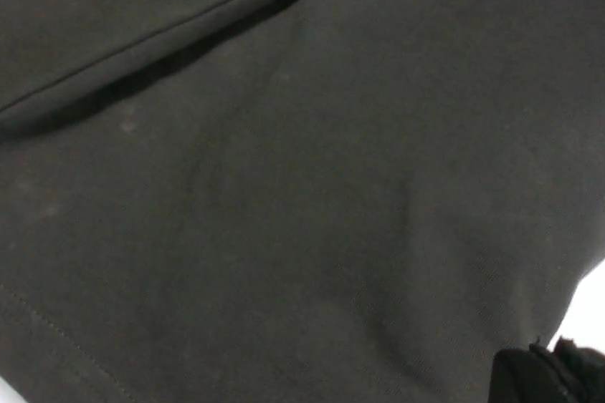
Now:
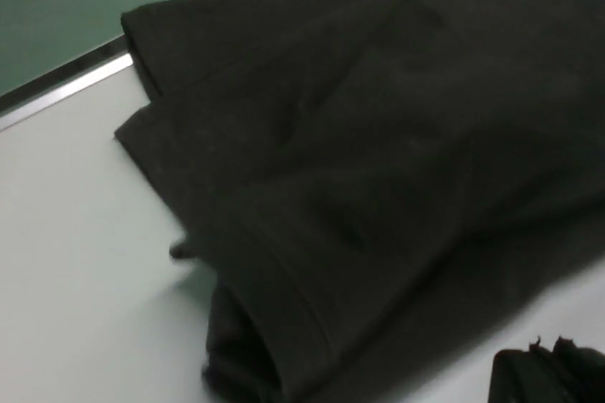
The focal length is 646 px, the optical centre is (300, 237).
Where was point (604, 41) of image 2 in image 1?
out of view
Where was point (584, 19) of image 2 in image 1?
out of view
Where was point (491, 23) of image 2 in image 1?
out of view
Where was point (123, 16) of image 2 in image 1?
out of view
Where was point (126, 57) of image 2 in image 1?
out of view
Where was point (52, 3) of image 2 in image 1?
out of view
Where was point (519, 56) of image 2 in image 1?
out of view
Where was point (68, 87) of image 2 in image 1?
out of view
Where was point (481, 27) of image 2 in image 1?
out of view
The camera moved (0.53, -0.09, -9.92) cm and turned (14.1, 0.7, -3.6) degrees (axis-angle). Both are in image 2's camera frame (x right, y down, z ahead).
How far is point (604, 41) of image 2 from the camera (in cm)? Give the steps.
In image 1: out of view, so can't triangulate
Depth by eye ≈ 34.8 cm
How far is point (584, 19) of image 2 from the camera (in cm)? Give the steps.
In image 1: out of view, so can't triangulate
Depth by eye ≈ 35.6 cm
